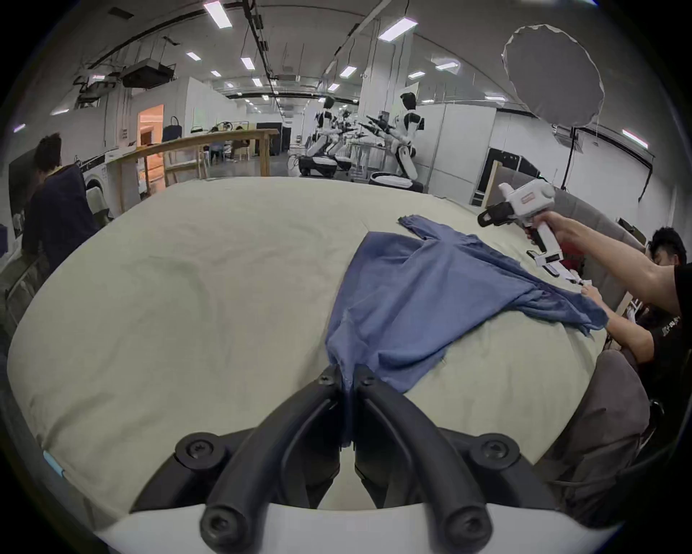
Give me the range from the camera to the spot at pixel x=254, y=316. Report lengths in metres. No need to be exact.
Approx. 0.21 m.
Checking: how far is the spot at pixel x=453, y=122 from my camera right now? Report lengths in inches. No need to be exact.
Approx. 92 in.
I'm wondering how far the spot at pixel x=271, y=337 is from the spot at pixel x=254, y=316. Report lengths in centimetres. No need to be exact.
Approx. 4 cm.
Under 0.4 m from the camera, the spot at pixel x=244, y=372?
Yes.
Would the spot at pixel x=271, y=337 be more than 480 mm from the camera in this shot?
No.
